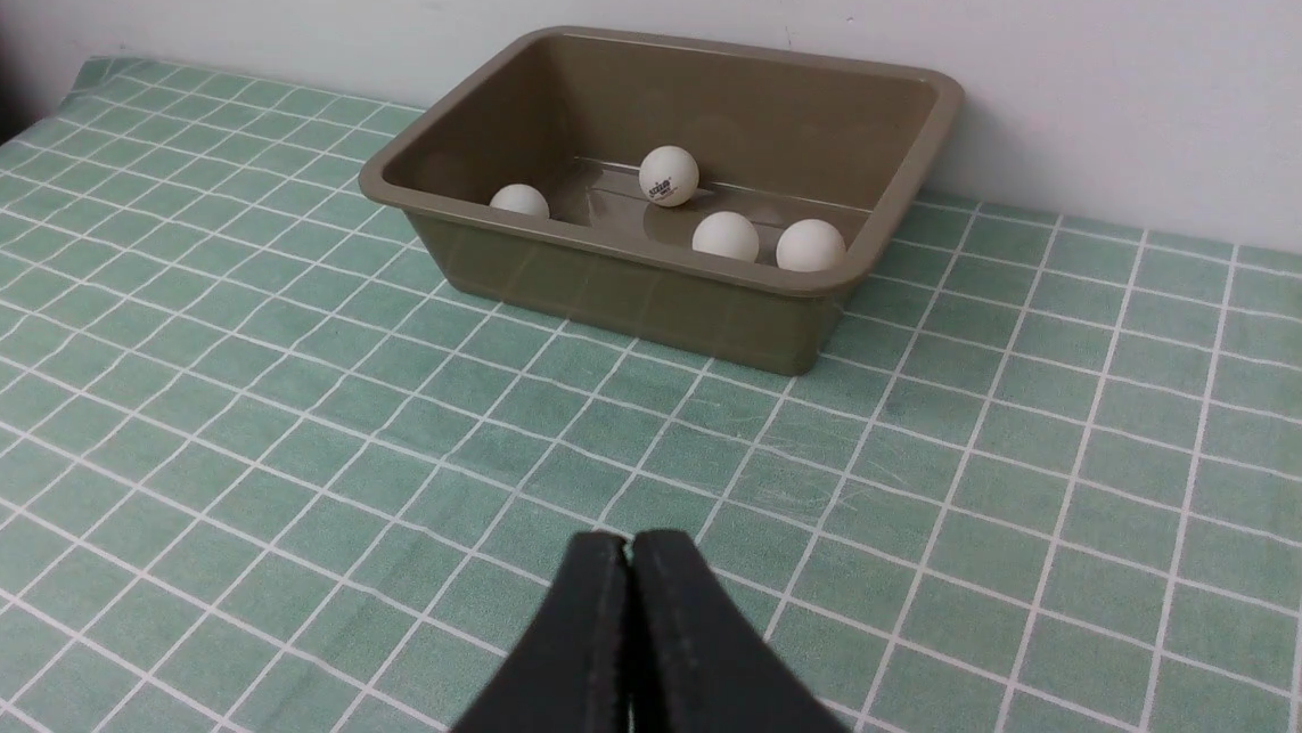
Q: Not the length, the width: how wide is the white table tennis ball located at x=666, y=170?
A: 0.040 meters
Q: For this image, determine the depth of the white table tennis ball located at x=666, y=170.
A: 0.691 meters
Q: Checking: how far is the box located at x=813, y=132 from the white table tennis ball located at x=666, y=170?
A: 0.098 meters
